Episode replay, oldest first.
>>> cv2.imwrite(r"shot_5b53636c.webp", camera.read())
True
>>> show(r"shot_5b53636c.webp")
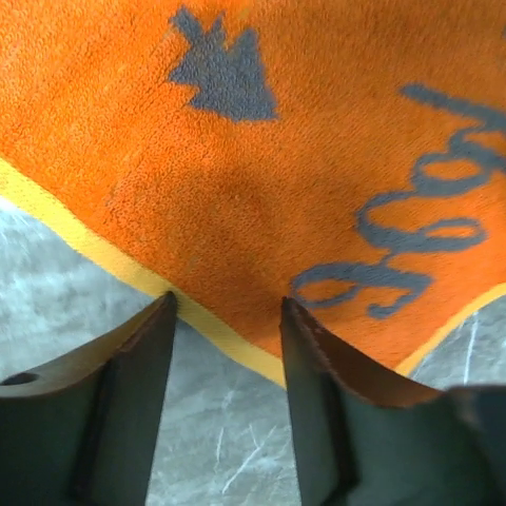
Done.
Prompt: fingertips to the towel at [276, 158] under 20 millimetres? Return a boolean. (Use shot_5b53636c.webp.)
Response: false

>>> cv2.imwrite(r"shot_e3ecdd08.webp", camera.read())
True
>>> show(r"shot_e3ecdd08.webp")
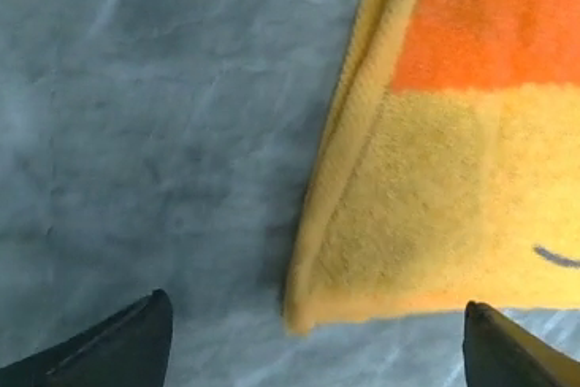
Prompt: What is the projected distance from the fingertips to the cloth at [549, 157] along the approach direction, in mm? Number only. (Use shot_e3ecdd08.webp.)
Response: 61

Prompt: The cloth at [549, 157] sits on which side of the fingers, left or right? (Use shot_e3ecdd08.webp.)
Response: right

